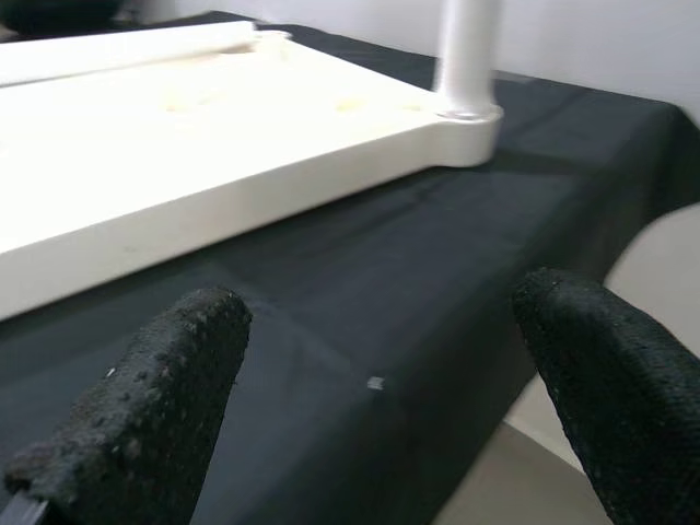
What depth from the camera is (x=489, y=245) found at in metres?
0.230

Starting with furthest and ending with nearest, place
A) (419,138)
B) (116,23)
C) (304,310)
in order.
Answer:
(116,23), (419,138), (304,310)

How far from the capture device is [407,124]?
27.9 centimetres

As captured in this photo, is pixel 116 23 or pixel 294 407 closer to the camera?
pixel 294 407

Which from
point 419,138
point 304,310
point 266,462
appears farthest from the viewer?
point 419,138

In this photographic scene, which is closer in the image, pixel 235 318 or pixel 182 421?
pixel 182 421

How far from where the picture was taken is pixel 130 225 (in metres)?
0.191

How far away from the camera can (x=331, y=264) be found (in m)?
0.212

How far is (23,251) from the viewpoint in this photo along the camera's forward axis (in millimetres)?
174

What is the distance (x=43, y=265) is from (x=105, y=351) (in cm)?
4.7

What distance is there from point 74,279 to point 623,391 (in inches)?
7.99

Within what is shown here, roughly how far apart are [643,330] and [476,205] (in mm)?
200

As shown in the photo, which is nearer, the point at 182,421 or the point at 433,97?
the point at 182,421

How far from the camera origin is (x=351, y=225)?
0.785 ft

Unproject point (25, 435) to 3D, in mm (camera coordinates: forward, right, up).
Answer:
(142, -108, -55)

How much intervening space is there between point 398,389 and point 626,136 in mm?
328

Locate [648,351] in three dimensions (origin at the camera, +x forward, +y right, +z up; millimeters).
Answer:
(65, 44, -13)

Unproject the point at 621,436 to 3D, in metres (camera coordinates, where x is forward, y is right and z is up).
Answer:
(0.067, 0.042, -0.026)

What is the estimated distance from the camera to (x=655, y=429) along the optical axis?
6.1cm

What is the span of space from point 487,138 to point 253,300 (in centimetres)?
19.9

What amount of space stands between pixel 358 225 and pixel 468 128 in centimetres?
10.9

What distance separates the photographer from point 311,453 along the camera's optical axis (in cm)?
14.2

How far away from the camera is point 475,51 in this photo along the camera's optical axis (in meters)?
0.276
